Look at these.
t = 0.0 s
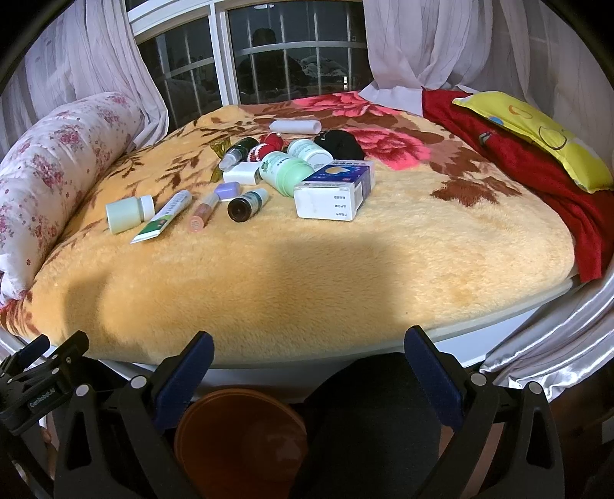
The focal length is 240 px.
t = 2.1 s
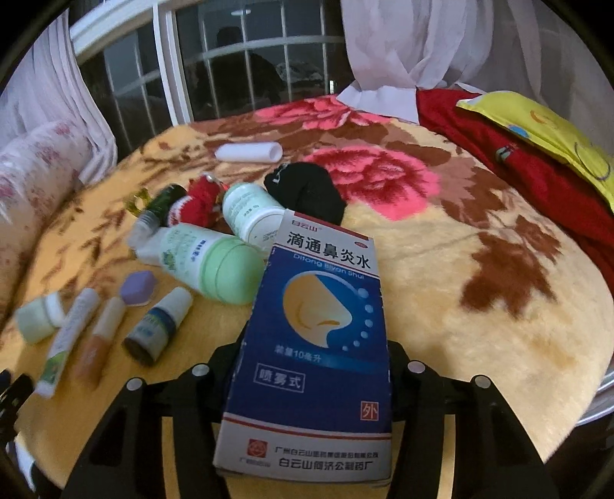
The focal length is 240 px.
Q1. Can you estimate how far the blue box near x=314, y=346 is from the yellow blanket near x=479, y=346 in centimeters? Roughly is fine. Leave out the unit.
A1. 9

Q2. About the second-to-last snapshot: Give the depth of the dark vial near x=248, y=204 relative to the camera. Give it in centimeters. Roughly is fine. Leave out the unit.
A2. 21

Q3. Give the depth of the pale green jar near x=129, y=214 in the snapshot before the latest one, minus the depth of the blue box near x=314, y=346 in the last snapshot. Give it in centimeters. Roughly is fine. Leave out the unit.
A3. 15

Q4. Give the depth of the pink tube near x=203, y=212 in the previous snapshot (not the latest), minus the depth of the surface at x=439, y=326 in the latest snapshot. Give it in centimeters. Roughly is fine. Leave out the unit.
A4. 10

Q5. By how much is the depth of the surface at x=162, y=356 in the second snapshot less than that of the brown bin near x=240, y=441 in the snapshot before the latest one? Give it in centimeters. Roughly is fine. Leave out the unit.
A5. 31

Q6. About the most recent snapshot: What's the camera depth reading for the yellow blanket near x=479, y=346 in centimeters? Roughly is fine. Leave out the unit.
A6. 10

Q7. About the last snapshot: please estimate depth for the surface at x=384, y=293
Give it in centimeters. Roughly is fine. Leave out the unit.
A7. 14

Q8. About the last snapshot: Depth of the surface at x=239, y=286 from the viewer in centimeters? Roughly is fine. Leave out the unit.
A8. 14

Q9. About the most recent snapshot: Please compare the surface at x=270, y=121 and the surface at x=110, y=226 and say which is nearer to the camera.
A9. surface at x=110, y=226

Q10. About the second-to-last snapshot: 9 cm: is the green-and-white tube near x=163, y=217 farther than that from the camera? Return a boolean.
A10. true

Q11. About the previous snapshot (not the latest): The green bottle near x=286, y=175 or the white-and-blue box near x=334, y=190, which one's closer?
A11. white-and-blue box

